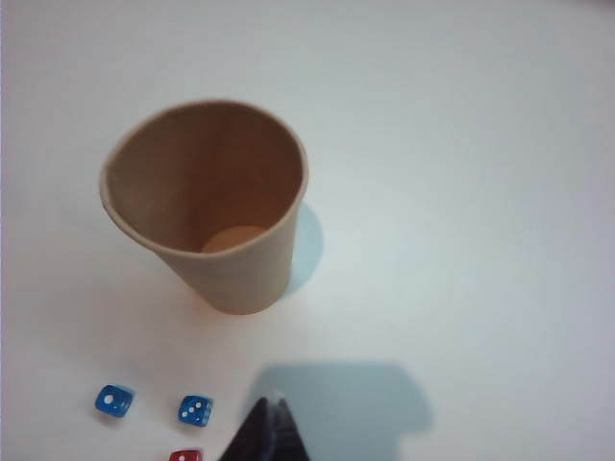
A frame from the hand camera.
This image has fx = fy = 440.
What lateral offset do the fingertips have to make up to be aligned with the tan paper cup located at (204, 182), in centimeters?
I need to move sideways to line up with the tan paper cup located at (204, 182), and the move is 4.8 cm to the left.
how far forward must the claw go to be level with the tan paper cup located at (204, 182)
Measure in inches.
The fingertips would draw level with the tan paper cup located at (204, 182) after a forward move of 5.2 in.
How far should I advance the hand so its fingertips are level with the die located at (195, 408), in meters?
Depth-wise, along the approach, the die located at (195, 408) lies in front of the fingers by 0.065 m.
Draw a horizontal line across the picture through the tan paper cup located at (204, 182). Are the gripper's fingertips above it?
No.
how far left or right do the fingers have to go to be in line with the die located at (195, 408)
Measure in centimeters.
Measured sideways from the fingers, the position of the die located at (195, 408) is 4.6 cm to the left.
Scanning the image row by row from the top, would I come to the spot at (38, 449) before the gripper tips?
No.
